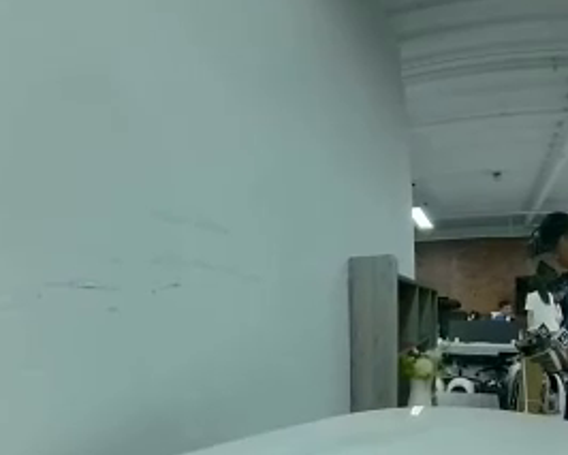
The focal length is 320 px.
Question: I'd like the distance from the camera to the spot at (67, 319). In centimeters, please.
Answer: about 28.3 cm

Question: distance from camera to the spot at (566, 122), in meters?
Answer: about 2.410 m

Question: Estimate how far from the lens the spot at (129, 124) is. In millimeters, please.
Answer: about 394 mm

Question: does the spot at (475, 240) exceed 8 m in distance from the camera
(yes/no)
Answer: no

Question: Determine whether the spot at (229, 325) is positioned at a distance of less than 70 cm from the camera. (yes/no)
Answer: yes

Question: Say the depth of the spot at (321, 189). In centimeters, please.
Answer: about 79.9 cm

